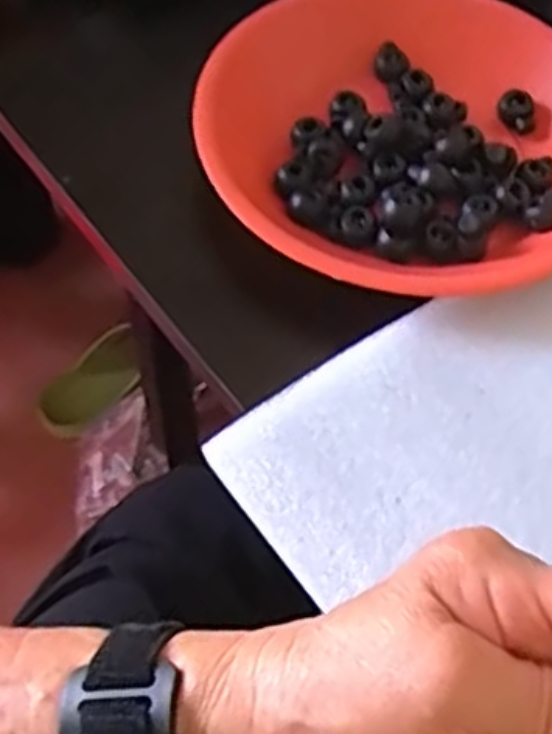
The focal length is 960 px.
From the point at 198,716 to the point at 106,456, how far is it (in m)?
0.787

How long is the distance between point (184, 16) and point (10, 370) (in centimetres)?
73.2

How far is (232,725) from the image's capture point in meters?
0.274

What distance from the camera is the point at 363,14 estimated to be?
1.567 feet

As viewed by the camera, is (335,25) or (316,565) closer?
(316,565)

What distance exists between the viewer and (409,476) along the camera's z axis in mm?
353

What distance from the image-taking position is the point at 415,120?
449mm

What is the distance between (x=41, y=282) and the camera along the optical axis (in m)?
1.185

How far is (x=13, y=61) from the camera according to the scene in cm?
50.5

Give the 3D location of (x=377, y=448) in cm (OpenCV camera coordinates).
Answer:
(3.8, 3.1, 35.8)

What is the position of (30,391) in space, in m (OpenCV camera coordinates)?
(-0.299, 0.030, 1.203)

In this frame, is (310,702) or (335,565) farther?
(335,565)

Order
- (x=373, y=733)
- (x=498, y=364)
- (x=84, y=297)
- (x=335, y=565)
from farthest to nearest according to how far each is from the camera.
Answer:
(x=84, y=297), (x=498, y=364), (x=335, y=565), (x=373, y=733)

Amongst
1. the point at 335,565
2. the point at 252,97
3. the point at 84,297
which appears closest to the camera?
the point at 335,565

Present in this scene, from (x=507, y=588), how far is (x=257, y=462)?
12.0cm

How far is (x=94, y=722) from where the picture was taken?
0.282 m

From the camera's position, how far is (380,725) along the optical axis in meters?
0.251

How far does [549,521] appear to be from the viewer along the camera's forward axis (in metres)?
0.346

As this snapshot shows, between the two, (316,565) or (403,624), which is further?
(316,565)

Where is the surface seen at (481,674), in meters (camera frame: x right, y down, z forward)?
(0.055, 0.081, 0.251)

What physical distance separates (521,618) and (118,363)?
3.273ft

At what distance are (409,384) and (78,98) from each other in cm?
29.1

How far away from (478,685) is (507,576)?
32 mm
